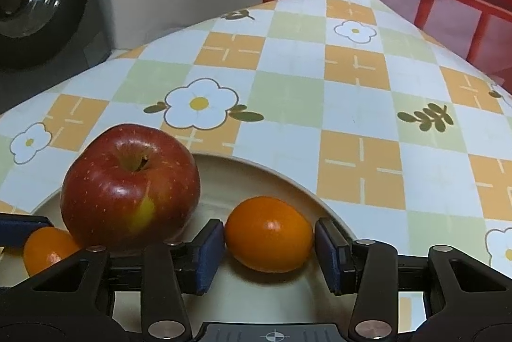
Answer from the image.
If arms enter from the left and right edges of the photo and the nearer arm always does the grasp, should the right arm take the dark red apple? No.
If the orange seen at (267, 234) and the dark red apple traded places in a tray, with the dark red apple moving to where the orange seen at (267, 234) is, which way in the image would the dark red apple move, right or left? Right.
